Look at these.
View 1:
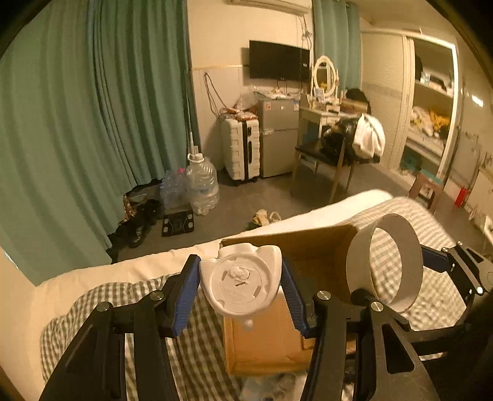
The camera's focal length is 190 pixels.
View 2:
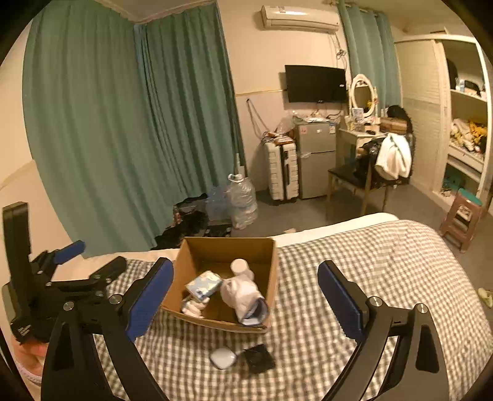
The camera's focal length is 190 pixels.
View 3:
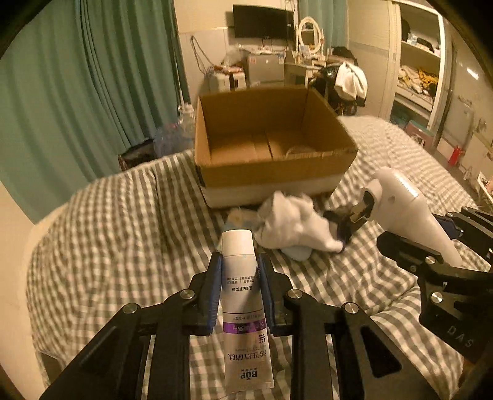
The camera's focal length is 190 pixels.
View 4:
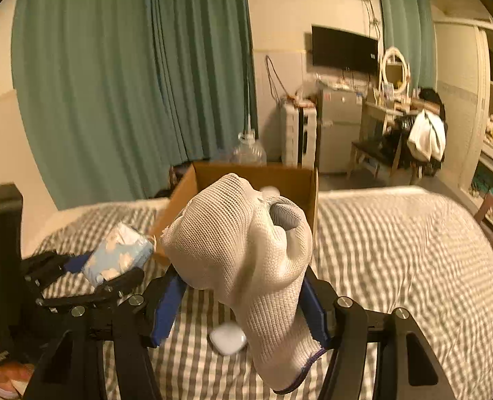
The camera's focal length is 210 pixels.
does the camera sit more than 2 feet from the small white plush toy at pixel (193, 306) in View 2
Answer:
No.
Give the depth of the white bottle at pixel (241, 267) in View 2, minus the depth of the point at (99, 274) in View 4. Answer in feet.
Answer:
0.7 feet.
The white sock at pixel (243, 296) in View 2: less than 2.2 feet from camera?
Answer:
Yes.
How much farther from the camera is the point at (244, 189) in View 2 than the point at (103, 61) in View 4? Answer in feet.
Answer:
2.5 feet.
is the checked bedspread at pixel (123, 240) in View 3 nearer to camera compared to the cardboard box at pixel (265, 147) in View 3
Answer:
Yes.
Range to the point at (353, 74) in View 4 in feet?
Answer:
About 5.1 feet.
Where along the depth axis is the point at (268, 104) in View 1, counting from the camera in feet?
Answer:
About 4.6 feet.
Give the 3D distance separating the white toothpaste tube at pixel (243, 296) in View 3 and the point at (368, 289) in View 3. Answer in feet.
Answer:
About 0.6 feet.
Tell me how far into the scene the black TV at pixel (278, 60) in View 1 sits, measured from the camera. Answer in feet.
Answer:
About 4.6 feet.
